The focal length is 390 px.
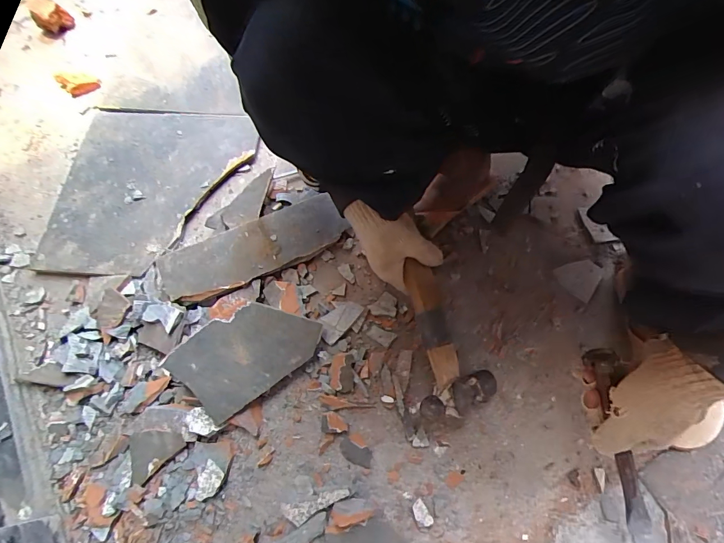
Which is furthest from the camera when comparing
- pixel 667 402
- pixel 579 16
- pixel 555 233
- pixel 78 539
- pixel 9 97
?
pixel 9 97

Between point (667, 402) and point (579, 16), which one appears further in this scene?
point (667, 402)

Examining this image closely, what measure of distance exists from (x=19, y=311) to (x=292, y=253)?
367mm

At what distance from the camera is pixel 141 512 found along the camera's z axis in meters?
0.442

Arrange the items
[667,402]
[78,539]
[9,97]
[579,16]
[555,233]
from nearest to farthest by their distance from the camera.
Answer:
[579,16]
[667,402]
[78,539]
[555,233]
[9,97]

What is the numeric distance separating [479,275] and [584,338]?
156 millimetres

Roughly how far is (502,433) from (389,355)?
0.544 ft

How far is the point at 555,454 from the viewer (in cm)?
46.7

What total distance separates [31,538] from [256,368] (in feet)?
0.851

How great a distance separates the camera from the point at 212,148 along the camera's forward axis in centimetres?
63.3

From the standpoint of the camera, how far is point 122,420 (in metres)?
0.484

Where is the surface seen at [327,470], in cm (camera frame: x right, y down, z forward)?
(-4.1, 23.7, 46.9)

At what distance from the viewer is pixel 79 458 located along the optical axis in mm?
464

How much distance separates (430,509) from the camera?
1.477 ft

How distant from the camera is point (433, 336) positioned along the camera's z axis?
45.0cm

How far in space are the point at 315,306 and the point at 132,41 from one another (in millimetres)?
623

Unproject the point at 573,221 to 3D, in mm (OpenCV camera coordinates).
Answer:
(310, -73, 577)

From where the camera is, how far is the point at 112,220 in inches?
23.14

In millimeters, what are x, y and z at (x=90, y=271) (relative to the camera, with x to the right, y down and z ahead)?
(-380, 0, 552)

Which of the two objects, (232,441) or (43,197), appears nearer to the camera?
(232,441)

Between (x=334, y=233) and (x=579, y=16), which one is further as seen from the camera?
(x=334, y=233)

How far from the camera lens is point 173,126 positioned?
65.4cm

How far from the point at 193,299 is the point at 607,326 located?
1.792ft
